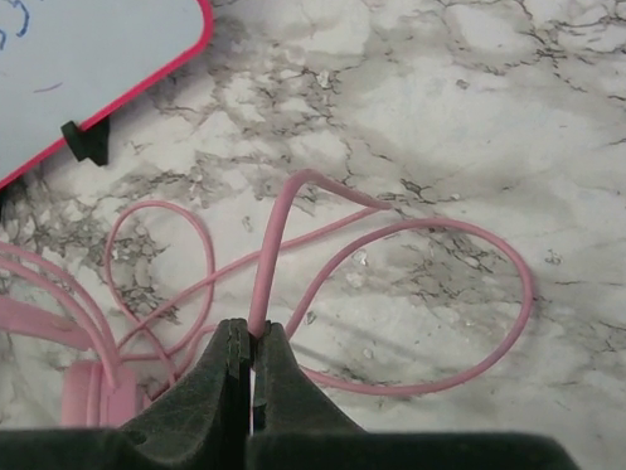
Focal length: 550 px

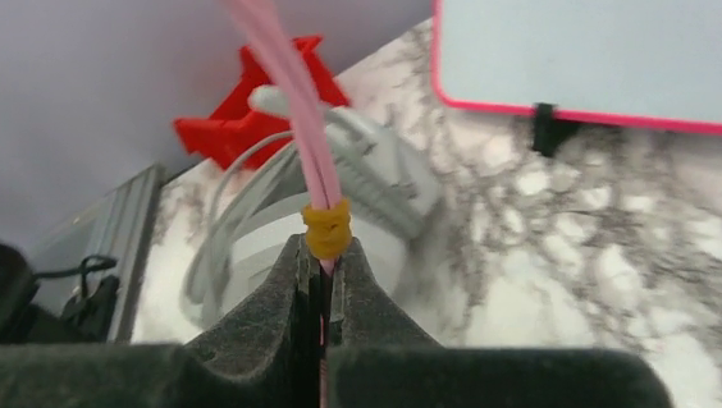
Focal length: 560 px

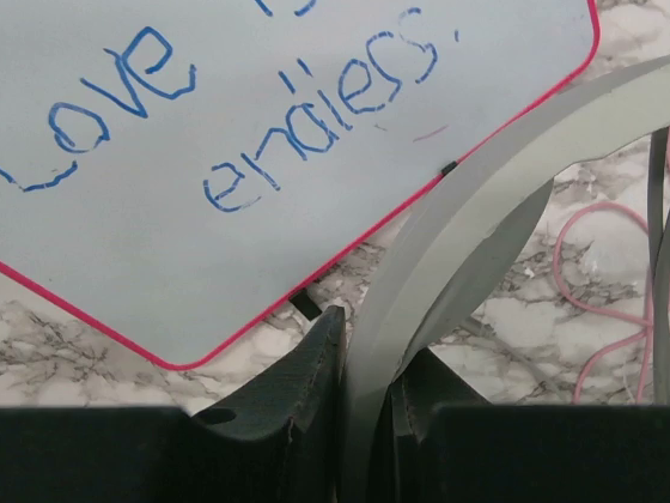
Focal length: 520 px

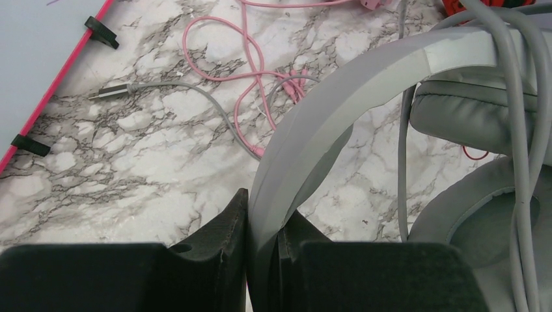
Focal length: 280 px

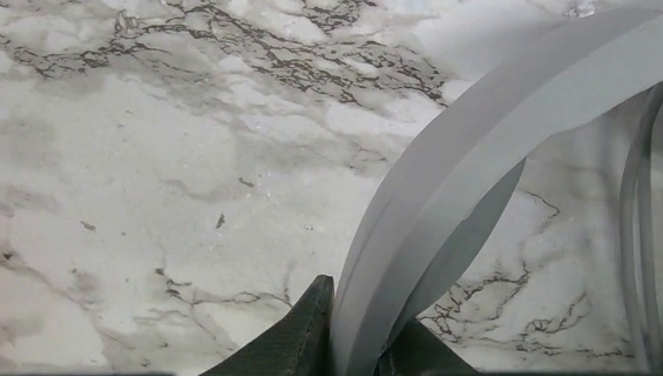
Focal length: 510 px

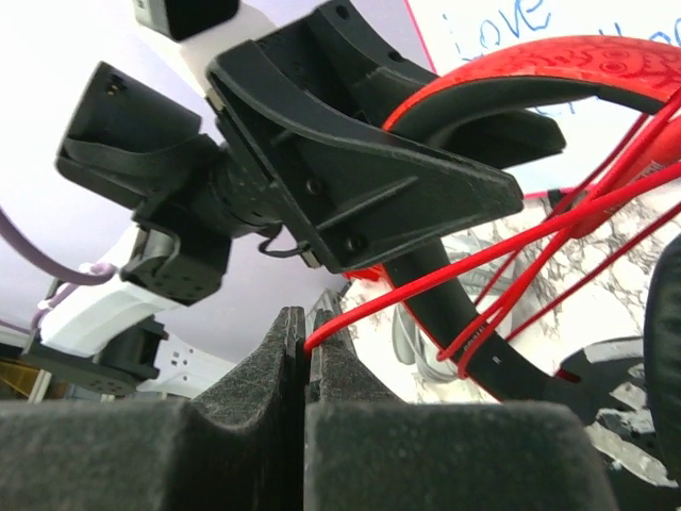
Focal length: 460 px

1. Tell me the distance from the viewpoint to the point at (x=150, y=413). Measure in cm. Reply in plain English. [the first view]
The picture puts the point at (x=150, y=413) at a depth of 8.2 centimetres.
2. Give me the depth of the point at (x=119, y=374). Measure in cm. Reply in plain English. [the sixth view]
Looking through the camera, the point at (x=119, y=374) is about 47.6 centimetres away.
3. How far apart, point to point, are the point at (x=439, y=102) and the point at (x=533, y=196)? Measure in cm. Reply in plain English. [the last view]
The point at (x=439, y=102) and the point at (x=533, y=196) sit about 43.2 centimetres from each other.
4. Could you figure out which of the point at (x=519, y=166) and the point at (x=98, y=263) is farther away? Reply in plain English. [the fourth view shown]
Of the two, the point at (x=519, y=166) and the point at (x=98, y=263), the farther is the point at (x=519, y=166).
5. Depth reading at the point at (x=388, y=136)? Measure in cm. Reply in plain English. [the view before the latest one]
In camera coordinates, the point at (x=388, y=136) has a depth of 18.3 centimetres.
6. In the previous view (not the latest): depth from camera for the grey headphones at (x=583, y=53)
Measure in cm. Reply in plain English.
In camera coordinates, the grey headphones at (x=583, y=53) have a depth of 7.6 centimetres.
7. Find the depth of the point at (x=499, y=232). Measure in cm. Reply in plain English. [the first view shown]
Looking through the camera, the point at (x=499, y=232) is about 27.4 centimetres away.
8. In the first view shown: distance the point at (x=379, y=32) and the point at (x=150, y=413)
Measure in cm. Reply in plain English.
In the real scene, the point at (x=379, y=32) and the point at (x=150, y=413) are separated by 30.6 centimetres, point to point.
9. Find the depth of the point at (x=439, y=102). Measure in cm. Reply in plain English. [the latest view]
From the lens, the point at (x=439, y=102) is about 14.7 centimetres away.
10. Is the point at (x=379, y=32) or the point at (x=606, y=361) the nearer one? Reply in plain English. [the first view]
Between the point at (x=379, y=32) and the point at (x=606, y=361), the lens is nearest to the point at (x=606, y=361).
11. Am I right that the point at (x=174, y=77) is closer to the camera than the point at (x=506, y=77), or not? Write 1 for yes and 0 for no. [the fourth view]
0
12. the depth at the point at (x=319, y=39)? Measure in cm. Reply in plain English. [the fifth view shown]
Along the camera's viewing axis, the point at (x=319, y=39) is 17.9 centimetres out.
